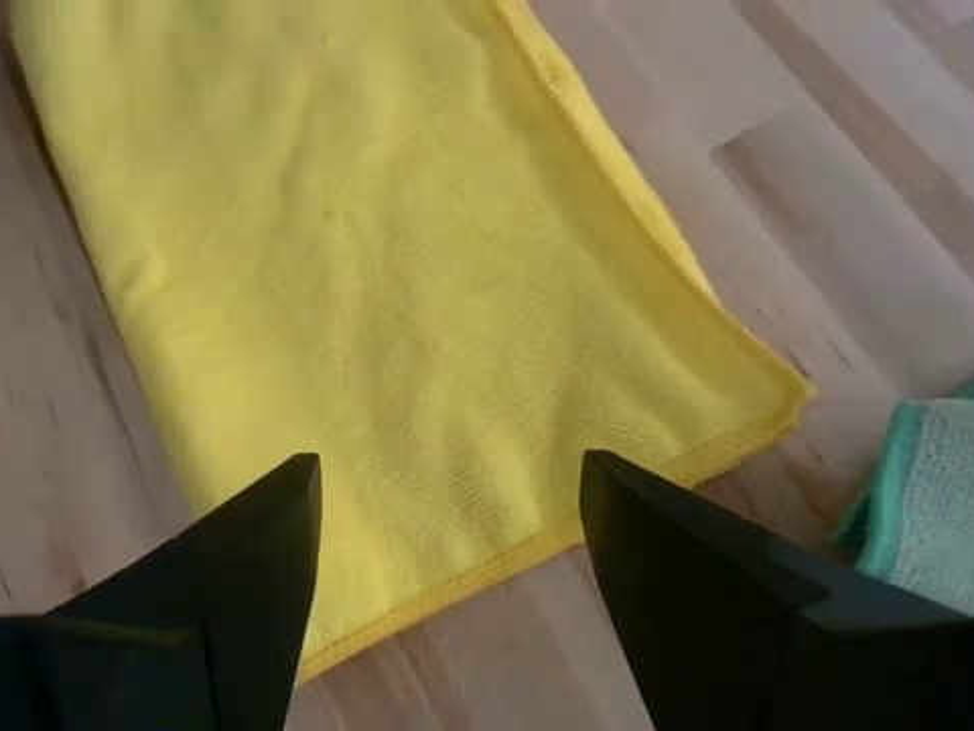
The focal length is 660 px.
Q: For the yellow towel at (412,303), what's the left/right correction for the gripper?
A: 0.4 centimetres left
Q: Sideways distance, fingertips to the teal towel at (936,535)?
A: 12.5 centimetres right
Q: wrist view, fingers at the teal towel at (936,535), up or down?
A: down
